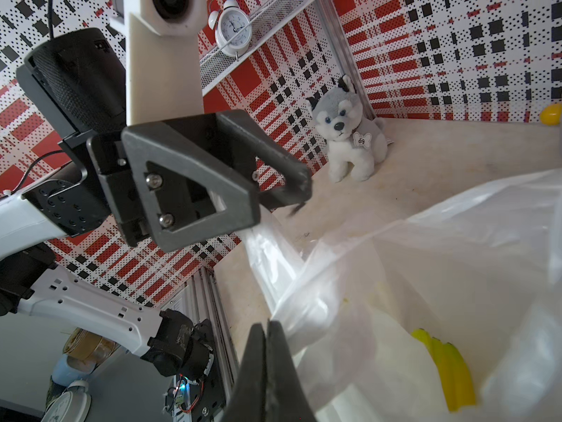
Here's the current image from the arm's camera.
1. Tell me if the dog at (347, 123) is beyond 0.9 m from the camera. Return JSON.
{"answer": false}
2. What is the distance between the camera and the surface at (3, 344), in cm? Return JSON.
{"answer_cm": 67.3}
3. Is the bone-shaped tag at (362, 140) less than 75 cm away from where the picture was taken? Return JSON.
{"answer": true}
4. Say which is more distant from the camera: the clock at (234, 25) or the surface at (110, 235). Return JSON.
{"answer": "surface at (110, 235)"}
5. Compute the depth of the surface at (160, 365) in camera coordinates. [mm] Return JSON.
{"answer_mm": 407}
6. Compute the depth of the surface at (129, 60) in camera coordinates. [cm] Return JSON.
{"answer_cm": 11.7}
